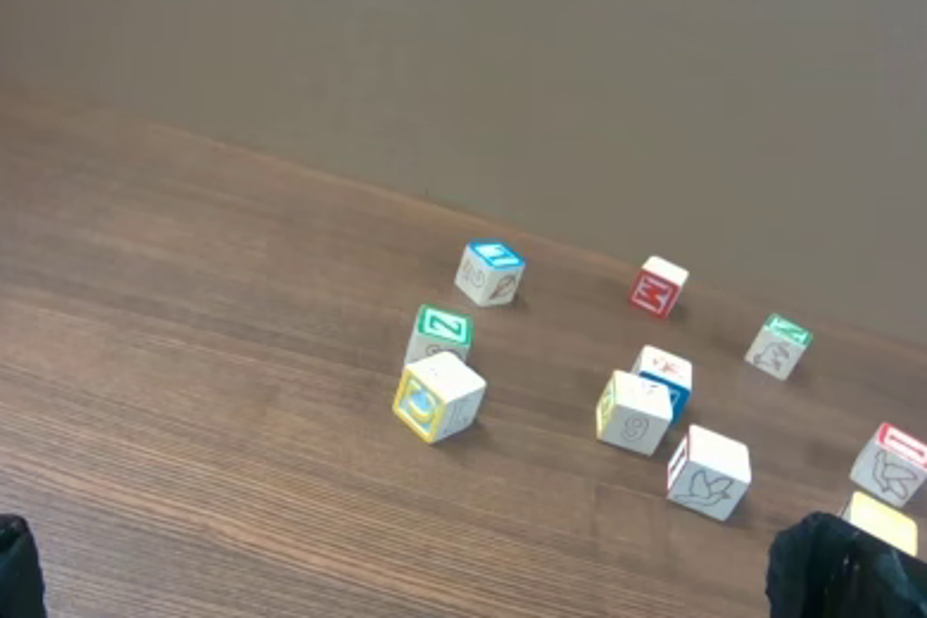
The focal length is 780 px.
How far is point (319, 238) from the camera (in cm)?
52.9
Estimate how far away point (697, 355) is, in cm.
52.6
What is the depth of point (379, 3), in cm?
56.6
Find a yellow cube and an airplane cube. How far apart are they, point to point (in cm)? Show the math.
Yellow cube: at (880, 514), depth ~ 37.0 cm
Airplane cube: at (711, 459), depth ~ 37.5 cm
Gap across the image ~ 8.5 cm
Depth gap = 37.5 - 37.0 = 0.5 cm
Straight-line distance = sqrt(gap across the image**2 + depth gap**2) = sqrt(8.5**2 + 0.5**2) = 8.5 cm
